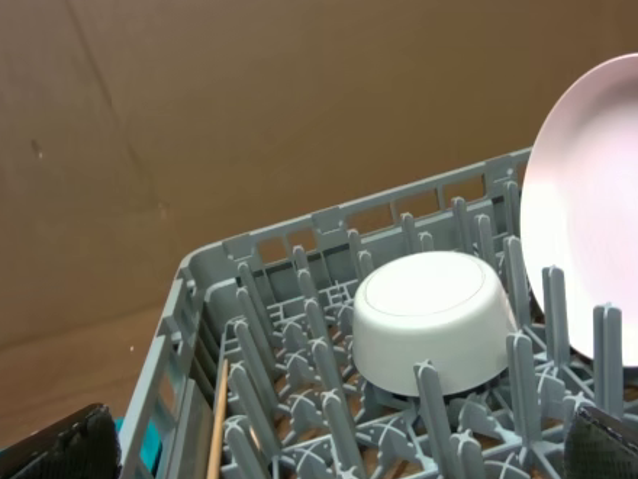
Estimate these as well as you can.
[INFO] gripper tip distance to the grey dish rack near x=258, y=315: 38 cm.
[INFO] gripper advance to level with the white bowl near x=432, y=309: 17 cm.
[INFO] the white bowl near x=432, y=309 offset left or right: 5 cm to the right.
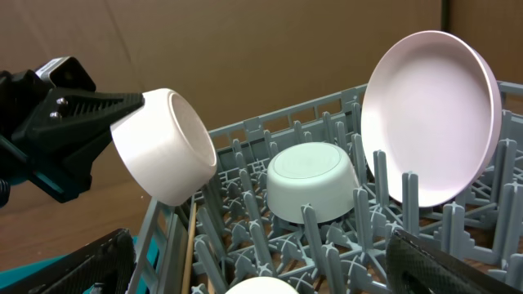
[INFO] gripper tip distance to the grey dish rack near x=242, y=221: 27 cm.
[INFO] gripper advance to level with the white bowl near x=311, y=175: 17 cm.
[INFO] the white bowl near x=311, y=175 offset left or right: 5 cm to the right.
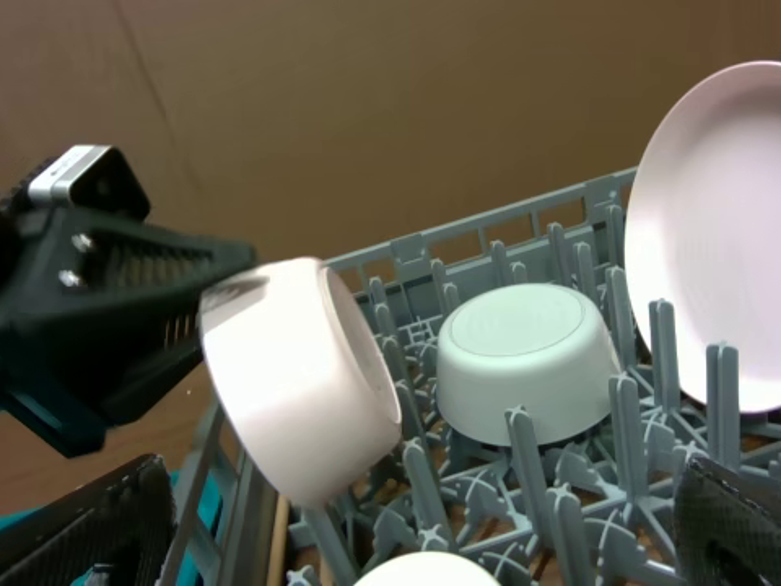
[INFO] gripper tip distance to the white bowl near x=763, y=220: 28 cm.
[INFO] gripper advance to level with the grey dish rack near x=594, y=481: 15 cm.
[INFO] the grey dish rack near x=594, y=481 offset left or right: 10 cm to the right.
